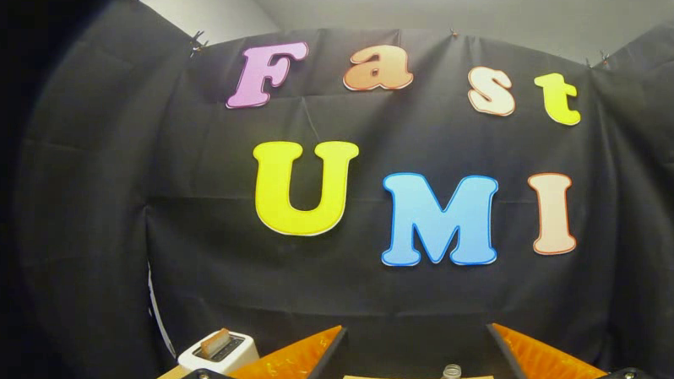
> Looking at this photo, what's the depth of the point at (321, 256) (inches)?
Roughly 29.8 in.
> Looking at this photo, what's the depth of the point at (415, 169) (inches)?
Roughly 30.2 in.
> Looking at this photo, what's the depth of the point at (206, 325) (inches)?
Roughly 30.6 in.
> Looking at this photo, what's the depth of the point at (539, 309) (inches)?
Roughly 23.9 in.
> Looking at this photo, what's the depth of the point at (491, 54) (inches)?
Roughly 32.2 in.
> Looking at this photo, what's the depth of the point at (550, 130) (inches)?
Roughly 28.3 in.
